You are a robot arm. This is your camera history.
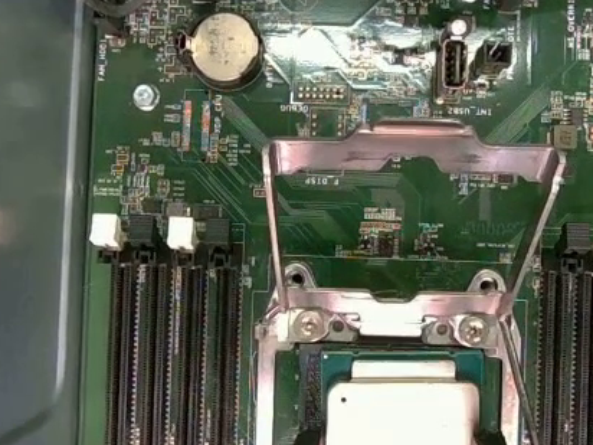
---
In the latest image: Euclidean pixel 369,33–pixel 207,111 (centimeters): 5.3
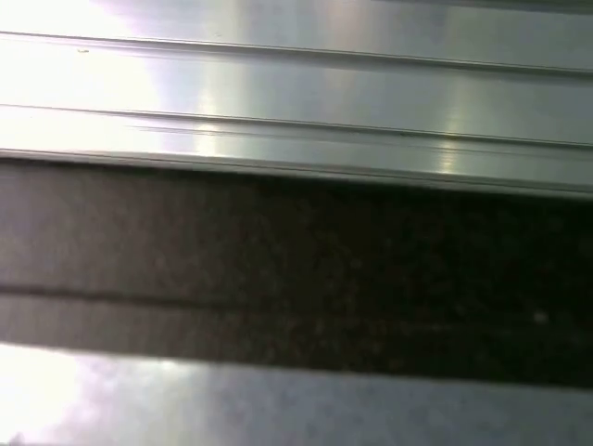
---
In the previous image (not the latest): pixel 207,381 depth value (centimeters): 16.6
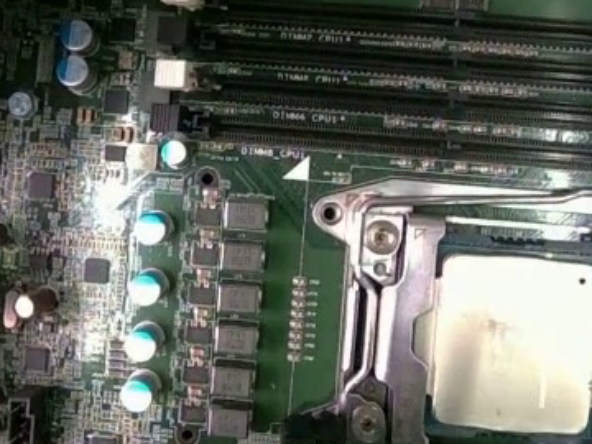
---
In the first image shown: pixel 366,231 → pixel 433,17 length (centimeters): 6.7
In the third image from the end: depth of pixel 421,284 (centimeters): 16.3
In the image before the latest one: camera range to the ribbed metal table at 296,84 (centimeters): 20.0
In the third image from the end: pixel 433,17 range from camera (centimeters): 16.7
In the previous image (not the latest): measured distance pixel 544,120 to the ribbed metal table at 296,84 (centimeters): 13.7
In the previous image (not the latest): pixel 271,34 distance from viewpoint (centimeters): 19.8
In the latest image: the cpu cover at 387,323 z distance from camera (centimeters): 16.3
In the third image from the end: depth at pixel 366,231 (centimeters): 16.5
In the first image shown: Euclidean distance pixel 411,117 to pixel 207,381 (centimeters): 9.6
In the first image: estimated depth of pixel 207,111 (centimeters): 17.2
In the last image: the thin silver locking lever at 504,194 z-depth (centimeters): 16.5
